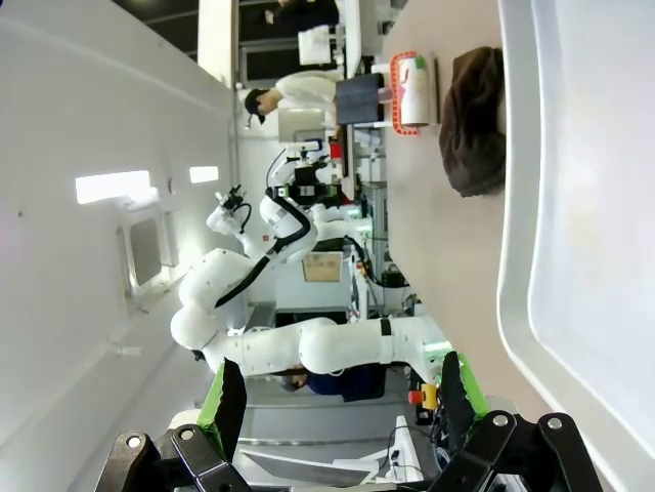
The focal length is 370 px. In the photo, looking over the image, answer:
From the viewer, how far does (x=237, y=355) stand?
0.841 m

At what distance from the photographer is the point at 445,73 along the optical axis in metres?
0.482

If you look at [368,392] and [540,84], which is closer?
[540,84]

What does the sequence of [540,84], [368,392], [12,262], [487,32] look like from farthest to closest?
[368,392]
[12,262]
[487,32]
[540,84]

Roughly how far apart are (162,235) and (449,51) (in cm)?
324.3

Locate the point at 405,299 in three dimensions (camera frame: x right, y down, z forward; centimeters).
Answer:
(53.4, 32.4, 251.0)

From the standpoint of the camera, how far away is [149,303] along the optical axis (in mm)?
2924

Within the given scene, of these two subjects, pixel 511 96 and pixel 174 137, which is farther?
pixel 174 137

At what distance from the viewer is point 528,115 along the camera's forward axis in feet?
0.849

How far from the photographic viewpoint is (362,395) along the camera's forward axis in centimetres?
290.9

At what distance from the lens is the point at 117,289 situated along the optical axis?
245.5 centimetres

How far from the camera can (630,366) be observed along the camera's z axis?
16.4cm

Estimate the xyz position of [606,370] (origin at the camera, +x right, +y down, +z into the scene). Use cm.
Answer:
(18.4, 7.8, 18.9)

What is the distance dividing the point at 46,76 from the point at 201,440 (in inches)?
97.39

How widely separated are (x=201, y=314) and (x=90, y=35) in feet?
7.908

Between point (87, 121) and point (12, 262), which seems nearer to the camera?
point (12, 262)

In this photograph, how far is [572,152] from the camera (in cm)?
22.3

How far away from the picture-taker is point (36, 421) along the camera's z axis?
1.400 meters

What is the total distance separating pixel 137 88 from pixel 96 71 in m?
0.622

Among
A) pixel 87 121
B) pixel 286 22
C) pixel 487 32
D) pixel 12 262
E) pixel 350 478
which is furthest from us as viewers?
pixel 286 22

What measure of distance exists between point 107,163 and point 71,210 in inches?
22.13

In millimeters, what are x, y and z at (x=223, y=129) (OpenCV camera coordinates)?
(-1477, -1738, 4982)

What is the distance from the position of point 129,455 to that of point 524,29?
35.6cm
